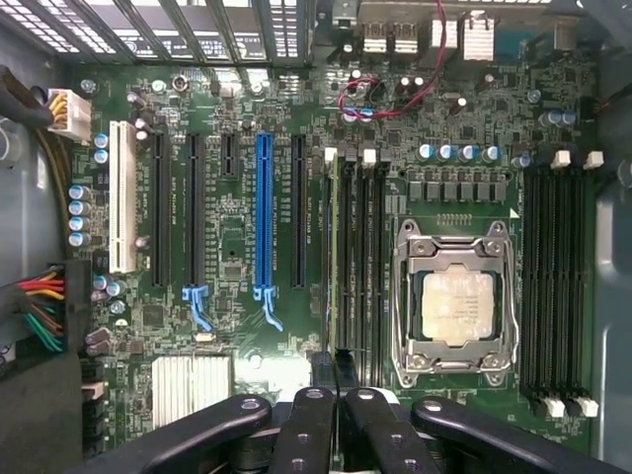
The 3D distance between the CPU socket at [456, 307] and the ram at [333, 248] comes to 8.3 cm.
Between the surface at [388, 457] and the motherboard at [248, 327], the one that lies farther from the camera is the motherboard at [248, 327].
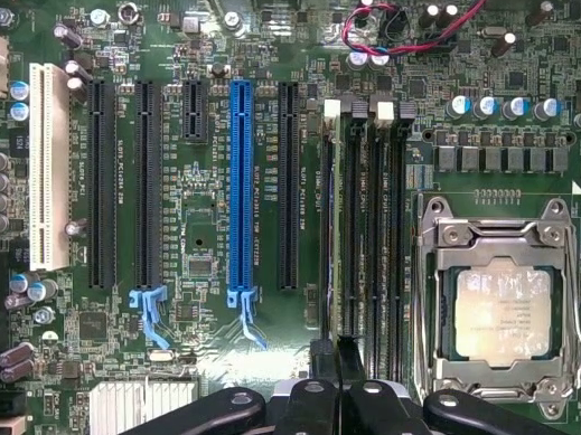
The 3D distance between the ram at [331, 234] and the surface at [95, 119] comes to 11.3 cm.
